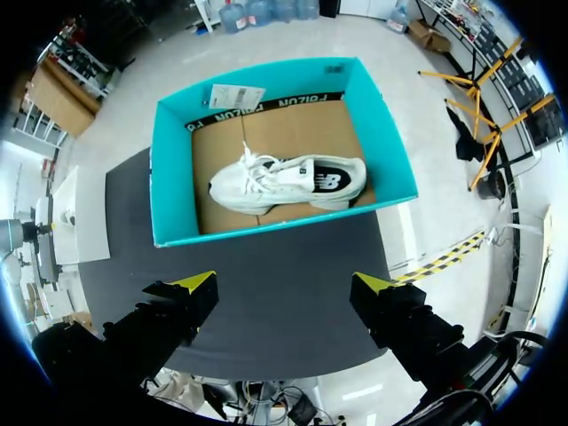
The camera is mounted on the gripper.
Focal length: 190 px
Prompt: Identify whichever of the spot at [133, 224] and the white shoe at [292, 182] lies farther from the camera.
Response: The spot at [133, 224].

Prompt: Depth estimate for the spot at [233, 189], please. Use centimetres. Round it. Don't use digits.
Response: Thirty-two centimetres.

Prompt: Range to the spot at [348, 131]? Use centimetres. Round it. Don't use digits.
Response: Thirty-nine centimetres.

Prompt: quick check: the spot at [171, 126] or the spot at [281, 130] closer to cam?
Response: The spot at [171, 126].

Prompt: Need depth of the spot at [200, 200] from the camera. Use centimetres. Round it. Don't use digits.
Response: Thirty-nine centimetres.

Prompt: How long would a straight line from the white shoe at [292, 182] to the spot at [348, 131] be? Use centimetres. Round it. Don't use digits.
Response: Twenty-two centimetres.

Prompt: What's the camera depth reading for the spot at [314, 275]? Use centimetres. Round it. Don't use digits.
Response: Thirty-seven centimetres.

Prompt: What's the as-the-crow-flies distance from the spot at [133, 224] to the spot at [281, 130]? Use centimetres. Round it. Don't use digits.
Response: Forty-eight centimetres.

